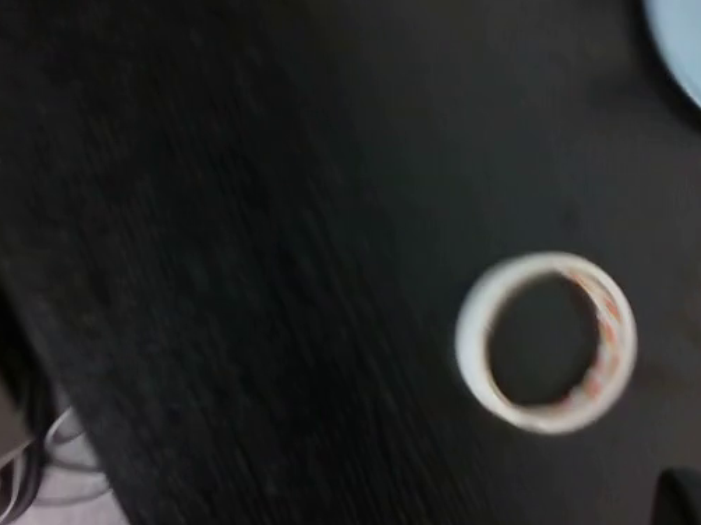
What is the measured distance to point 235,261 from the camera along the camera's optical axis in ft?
1.39

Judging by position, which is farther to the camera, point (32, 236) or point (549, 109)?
point (549, 109)

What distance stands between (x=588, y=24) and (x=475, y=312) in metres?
0.17

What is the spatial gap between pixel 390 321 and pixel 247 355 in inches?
3.04

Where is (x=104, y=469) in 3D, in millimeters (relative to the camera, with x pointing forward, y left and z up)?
(406, 118, -100)

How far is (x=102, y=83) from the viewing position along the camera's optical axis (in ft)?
1.33

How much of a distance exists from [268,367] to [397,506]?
105 mm

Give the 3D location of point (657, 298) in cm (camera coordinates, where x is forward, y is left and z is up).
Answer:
(48.9, -17.9, -2.1)

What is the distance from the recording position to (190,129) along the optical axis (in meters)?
0.42

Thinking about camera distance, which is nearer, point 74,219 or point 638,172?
point 74,219

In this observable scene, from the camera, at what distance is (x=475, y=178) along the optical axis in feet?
1.50

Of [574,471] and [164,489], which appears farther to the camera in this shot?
[574,471]

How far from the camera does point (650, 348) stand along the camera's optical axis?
1.607 feet

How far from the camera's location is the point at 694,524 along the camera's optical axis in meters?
0.09

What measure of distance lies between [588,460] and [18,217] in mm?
331

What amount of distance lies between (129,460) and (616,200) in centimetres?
29.8

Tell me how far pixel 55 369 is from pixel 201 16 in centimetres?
18.3

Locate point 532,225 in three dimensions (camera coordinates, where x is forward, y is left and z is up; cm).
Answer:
(46.6, -10.1, 2.1)

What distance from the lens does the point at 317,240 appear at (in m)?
0.43

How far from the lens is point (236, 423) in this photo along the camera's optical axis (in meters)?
0.42

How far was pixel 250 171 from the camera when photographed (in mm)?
424
